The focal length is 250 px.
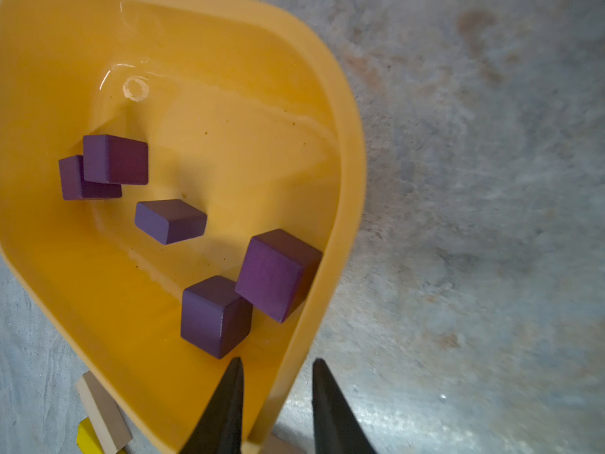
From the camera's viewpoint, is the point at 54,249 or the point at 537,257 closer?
the point at 537,257

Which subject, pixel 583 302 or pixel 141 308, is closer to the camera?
pixel 583 302

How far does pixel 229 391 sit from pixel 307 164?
0.315 feet

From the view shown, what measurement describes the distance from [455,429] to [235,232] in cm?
13.4

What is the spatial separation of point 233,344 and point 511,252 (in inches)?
5.16

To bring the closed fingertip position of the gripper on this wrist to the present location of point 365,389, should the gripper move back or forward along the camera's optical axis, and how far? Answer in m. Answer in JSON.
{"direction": "forward", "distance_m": 0.025}

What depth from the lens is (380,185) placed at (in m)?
0.111

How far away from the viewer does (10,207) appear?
171 millimetres

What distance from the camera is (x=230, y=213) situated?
15.2 cm

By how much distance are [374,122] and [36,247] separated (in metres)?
0.242

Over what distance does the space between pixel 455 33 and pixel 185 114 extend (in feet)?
0.467

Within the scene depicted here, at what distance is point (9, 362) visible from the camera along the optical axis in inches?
12.30

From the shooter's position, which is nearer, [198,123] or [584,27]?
[584,27]

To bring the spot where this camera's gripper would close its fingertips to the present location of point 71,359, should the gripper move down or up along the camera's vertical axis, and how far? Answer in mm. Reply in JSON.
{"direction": "down", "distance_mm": 77}

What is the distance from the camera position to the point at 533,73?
0.298 ft

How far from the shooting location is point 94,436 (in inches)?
9.32

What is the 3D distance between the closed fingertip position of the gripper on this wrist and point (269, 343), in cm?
5.0

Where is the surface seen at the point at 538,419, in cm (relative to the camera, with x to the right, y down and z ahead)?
(8.4, 6.4, 9.9)

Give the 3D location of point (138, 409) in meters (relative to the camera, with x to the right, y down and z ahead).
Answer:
(-0.076, 0.079, 0.113)

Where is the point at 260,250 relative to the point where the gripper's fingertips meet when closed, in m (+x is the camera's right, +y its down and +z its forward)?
(-0.013, -0.041, 0.021)

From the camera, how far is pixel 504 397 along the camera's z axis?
102mm

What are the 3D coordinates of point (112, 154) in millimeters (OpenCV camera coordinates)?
(-124, -44, 156)

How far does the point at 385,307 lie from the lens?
11.4 centimetres

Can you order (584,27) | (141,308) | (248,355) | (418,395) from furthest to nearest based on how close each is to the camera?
1. (141,308)
2. (248,355)
3. (418,395)
4. (584,27)

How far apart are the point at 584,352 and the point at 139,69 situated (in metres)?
0.259

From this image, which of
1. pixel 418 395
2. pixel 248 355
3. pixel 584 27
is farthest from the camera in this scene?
pixel 248 355

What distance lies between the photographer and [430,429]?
0.113 meters
